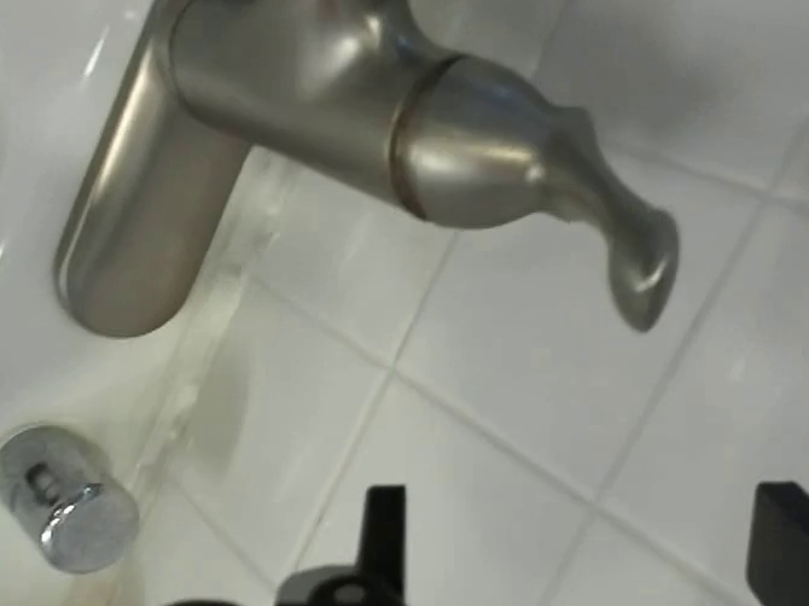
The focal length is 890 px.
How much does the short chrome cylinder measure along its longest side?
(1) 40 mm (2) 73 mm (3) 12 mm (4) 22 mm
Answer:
2
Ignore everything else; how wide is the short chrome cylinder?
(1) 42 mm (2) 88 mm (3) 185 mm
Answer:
1
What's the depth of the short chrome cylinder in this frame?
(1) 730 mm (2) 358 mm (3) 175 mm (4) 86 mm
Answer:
2
